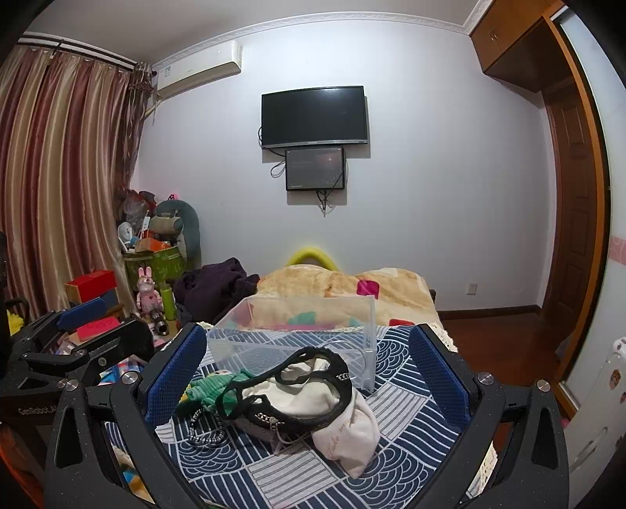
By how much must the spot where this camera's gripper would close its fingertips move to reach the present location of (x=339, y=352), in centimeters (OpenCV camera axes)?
(4.0, 7.6, 14.8)

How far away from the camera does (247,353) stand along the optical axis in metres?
0.320

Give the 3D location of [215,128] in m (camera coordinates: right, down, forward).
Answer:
(-0.716, -1.051, 1.633)

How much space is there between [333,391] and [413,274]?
842mm

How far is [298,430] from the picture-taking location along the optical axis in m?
0.204

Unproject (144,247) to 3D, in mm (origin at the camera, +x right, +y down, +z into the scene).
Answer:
(-1121, -89, 1427)

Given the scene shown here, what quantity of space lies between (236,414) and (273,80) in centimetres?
199.4

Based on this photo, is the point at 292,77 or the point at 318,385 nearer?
the point at 318,385

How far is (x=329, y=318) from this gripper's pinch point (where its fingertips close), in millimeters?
331

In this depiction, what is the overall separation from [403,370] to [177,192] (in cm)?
207.4

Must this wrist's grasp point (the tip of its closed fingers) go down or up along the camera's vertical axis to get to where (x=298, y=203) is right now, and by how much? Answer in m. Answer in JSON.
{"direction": "up", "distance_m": 0.431}

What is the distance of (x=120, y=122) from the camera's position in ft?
4.684

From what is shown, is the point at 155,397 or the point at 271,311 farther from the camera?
the point at 271,311

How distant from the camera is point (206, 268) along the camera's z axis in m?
0.987

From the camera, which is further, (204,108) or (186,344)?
(204,108)

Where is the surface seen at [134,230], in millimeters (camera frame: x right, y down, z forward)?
(-1425, -251, 1652)

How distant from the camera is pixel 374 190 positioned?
1554mm

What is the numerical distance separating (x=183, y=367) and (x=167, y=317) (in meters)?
1.175

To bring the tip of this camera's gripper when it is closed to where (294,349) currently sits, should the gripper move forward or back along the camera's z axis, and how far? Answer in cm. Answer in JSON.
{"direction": "forward", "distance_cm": 16.6}

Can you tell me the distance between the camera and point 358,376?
286 millimetres

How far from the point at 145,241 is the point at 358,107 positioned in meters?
1.731

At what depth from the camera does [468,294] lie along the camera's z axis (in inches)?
62.50

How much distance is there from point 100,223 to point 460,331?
2.838 meters

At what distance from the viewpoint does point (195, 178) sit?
1.754m

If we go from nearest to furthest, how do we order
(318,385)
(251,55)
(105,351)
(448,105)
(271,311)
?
1. (105,351)
2. (318,385)
3. (271,311)
4. (448,105)
5. (251,55)

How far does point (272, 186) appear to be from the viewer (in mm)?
1675

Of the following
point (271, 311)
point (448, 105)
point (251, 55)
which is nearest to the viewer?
point (271, 311)
